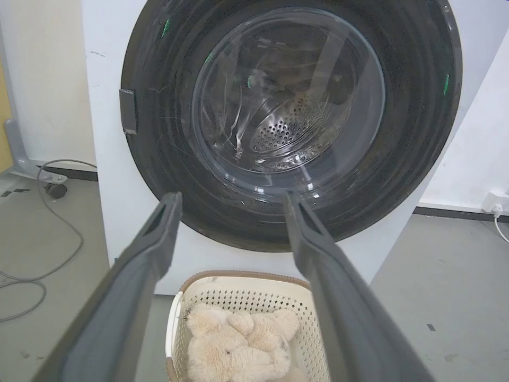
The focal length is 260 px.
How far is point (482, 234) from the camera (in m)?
1.115
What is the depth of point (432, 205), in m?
1.176
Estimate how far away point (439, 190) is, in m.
1.148
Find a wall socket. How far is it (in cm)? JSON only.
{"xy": [494, 200], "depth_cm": 115.7}
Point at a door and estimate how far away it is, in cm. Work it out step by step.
Location: (155, 79)
Edges: (123, 126), (451, 126)
Size in the image = 451 − 123 = 328 px
Physical size ≈ 49.0 cm
Depth = focal length × physical size / size in the image = 260 × 49.0 / 328 = 38.8 cm
